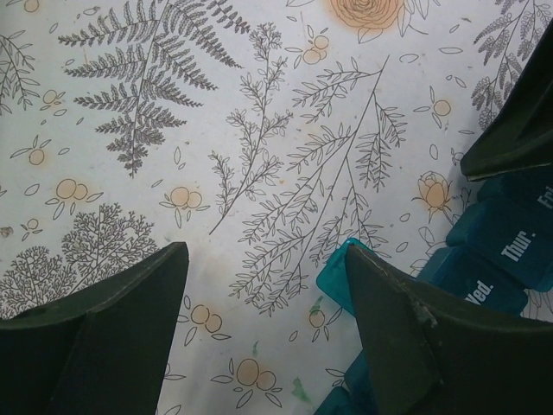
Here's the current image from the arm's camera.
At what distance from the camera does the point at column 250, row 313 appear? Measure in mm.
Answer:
169 mm.
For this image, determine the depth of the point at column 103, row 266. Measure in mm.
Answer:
171 mm.
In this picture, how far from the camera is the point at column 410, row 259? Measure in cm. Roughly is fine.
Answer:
17 cm.
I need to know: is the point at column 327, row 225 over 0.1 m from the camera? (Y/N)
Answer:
Y.
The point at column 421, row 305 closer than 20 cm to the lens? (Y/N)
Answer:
Y.
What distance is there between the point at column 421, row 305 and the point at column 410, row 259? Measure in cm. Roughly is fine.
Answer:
10 cm.
